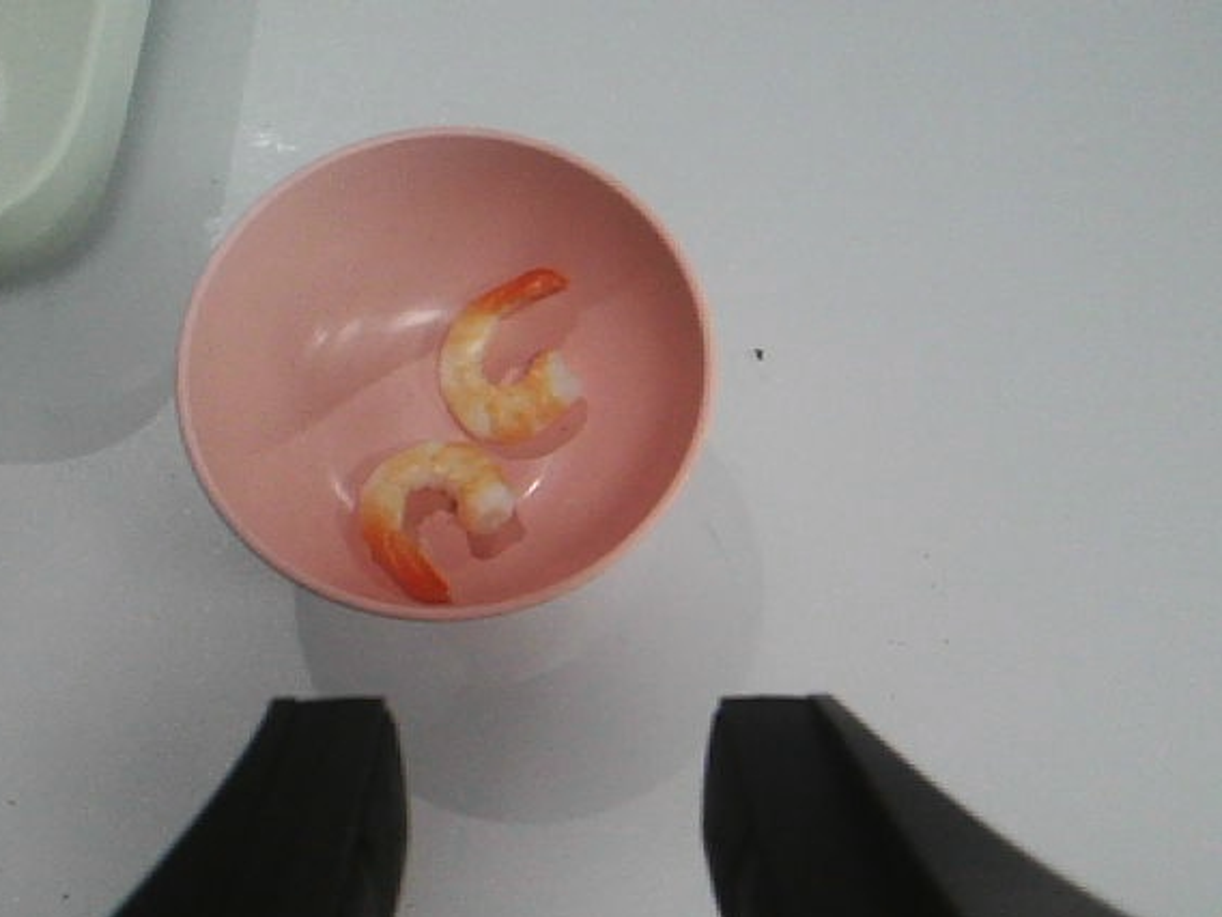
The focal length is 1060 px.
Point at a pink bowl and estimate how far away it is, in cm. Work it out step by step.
Position in the image: (323, 311)
Edges: (261, 556), (624, 192)
Size in the image = sqrt((624 - 261)^2 + (556 - 192)^2) = 514 px
Physical size ≈ 13.4 cm
Depth = focal length * physical size / size in the image = 1060 * 13.4 / 514 = 27.6 cm
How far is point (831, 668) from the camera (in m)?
0.302
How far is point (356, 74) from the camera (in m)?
0.366
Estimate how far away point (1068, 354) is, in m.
0.333
